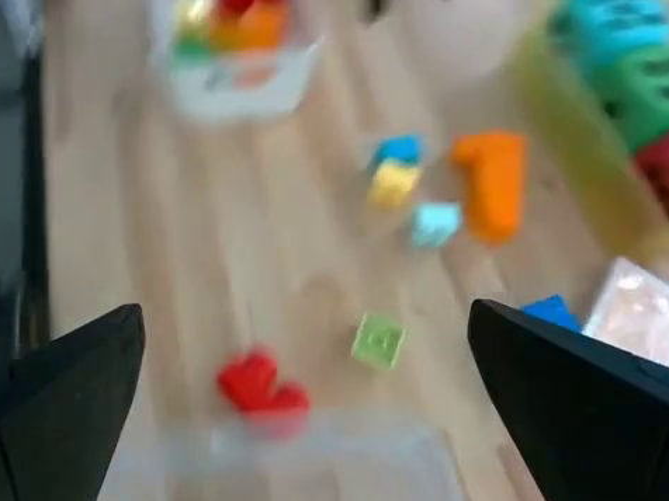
[INFO] forward distance from the fingertips along the gripper's axis to the lighter blue block at (437, 216) (centimetres): 25.2
[INFO] lateral gap from the jaws to the lighter blue block at (437, 216) (centimetres; use signs: + is right): 11.9
